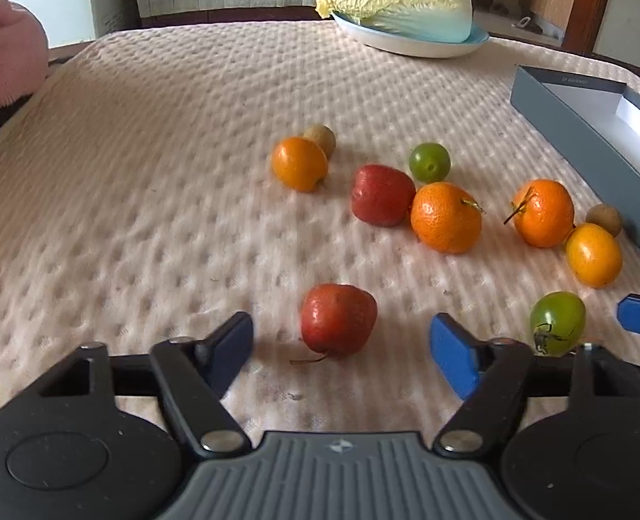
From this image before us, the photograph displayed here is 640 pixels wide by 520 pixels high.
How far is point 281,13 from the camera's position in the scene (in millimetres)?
1508

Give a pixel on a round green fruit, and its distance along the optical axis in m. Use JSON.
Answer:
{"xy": [430, 161], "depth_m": 0.237}

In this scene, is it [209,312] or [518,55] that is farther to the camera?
[518,55]

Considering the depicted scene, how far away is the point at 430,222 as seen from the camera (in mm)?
196

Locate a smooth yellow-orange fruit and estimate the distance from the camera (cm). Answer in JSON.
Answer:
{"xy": [593, 255], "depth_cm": 18.3}

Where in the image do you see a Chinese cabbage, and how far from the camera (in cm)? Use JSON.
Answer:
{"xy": [398, 6], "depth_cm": 39.9}

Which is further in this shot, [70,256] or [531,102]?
[531,102]

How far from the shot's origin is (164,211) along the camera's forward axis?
0.223 meters

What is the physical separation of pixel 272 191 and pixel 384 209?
70 millimetres

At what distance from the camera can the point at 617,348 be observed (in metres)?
0.165

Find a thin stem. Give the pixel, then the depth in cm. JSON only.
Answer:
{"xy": [323, 357], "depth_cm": 16.6}

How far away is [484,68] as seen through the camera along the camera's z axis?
1.356 feet

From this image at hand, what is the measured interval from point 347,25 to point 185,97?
20.6 cm

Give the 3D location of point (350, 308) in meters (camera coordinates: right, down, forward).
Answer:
(0.012, 0.019, 0.154)

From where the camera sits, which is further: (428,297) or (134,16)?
(134,16)

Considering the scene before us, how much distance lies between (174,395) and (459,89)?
38.6cm

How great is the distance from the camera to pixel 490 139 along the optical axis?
29.6cm

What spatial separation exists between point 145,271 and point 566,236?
0.760 feet

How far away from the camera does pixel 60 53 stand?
1.421 ft

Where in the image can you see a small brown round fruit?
(603, 220)

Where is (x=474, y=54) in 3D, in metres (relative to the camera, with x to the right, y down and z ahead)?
(0.197, -0.261, 0.443)

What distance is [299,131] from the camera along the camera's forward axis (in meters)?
0.287

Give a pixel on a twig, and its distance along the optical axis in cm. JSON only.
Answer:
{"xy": [520, 207], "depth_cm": 20.6}
